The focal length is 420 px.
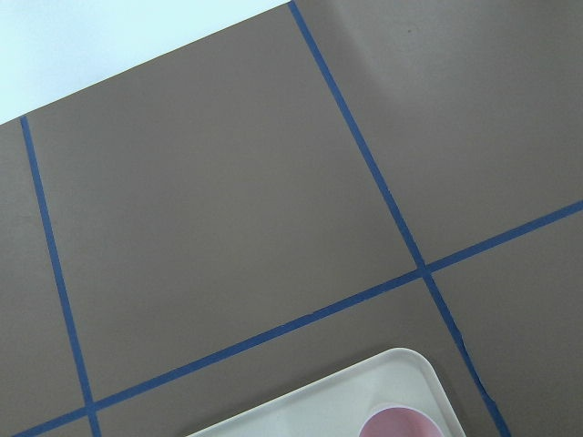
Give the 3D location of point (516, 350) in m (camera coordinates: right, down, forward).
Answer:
(0.229, 0.133, 0.433)

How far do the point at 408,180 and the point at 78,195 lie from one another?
0.410 meters

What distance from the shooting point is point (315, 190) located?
19.81 inches

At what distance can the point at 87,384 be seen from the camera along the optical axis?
1.566 feet

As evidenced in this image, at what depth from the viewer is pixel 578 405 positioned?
0.413 metres

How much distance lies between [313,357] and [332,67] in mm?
354

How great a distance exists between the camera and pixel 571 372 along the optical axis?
42.1cm

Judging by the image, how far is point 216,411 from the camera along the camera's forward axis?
0.454 meters

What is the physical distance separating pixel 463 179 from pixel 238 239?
0.269m

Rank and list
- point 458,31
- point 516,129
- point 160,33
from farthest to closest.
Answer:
point 160,33 → point 458,31 → point 516,129

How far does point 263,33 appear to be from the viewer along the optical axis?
0.568 metres

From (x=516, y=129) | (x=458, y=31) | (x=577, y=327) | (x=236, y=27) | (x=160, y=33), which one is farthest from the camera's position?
(x=160, y=33)

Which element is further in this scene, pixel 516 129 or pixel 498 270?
pixel 516 129

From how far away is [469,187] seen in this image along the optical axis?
481 millimetres

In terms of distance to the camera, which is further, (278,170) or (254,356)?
(278,170)

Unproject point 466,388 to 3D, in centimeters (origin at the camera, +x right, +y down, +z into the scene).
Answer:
(17.8, 17.0, 43.0)

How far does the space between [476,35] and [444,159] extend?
0.174m

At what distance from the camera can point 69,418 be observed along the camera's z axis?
47.1 centimetres

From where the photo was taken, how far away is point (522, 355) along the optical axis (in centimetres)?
43.1

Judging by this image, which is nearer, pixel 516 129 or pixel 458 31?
pixel 516 129

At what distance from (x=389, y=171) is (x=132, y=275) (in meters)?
0.328

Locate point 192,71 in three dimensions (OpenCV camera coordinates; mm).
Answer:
(-133, -200, 566)

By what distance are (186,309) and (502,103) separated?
44.3cm
